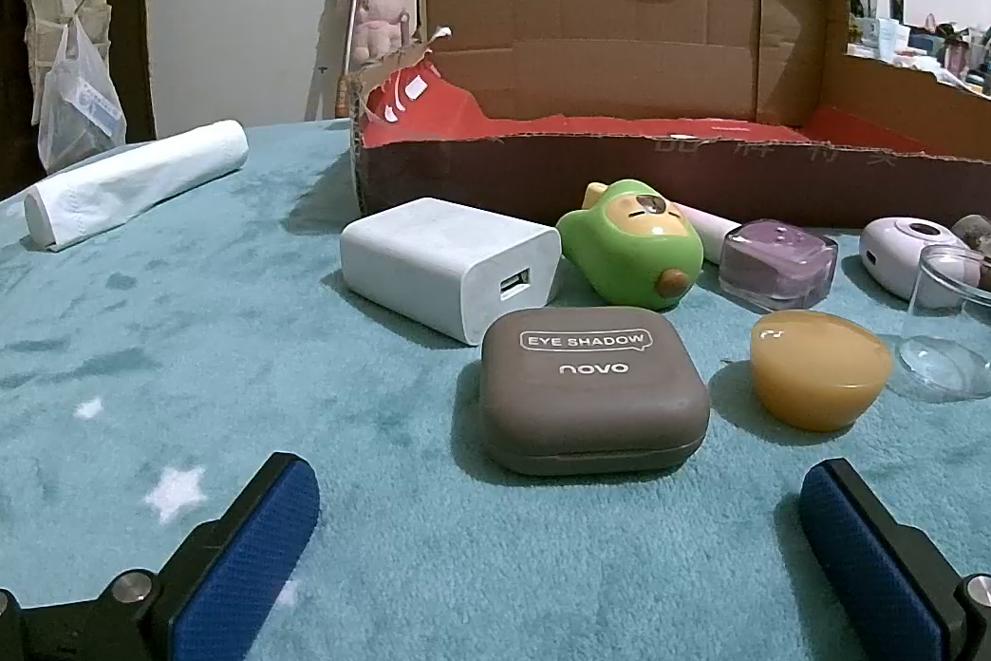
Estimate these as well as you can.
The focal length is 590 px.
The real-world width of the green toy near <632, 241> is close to 0.042 metres.
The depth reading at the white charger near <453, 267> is 0.153 metres.
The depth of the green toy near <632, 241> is 0.170 metres.
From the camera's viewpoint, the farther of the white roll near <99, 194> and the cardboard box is the cardboard box.
